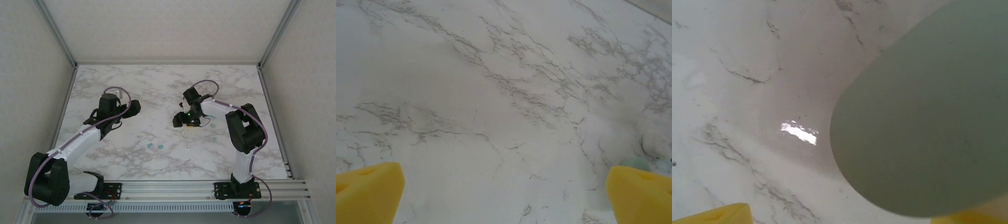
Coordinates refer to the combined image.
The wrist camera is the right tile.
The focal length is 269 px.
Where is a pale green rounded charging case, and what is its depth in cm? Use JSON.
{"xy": [949, 104], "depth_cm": 6.9}
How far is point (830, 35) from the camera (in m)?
0.086
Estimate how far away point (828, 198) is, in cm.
10.8
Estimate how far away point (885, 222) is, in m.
0.100
